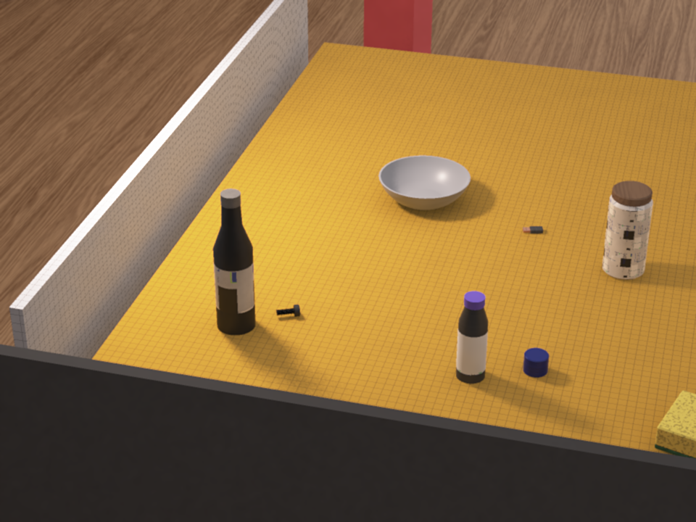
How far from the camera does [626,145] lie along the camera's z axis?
2.797 metres

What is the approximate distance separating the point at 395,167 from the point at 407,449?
1052 millimetres

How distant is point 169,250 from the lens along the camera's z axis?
2568 millimetres

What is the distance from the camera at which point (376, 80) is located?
10.008ft

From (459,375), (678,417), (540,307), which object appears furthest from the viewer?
(540,307)

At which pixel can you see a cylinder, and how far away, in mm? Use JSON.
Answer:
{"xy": [536, 362], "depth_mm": 2134}

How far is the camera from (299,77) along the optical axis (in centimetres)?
306.2

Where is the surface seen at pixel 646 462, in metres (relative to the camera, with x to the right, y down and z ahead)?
(0.322, 0.217, 1.580)

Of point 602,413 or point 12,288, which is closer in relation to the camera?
point 602,413

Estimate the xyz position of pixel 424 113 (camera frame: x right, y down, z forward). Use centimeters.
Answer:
(15.2, -29.4, 291.6)

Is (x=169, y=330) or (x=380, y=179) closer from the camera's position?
(x=169, y=330)

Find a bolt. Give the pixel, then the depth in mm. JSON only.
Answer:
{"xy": [290, 311], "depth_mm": 2280}

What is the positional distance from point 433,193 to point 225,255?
1.878 ft

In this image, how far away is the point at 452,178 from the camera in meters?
2.631

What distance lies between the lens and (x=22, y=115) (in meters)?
4.885

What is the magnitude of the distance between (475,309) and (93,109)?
308.6 centimetres

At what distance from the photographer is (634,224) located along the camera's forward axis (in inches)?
91.34

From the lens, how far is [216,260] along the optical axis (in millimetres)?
2187

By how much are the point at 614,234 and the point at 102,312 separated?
824 mm
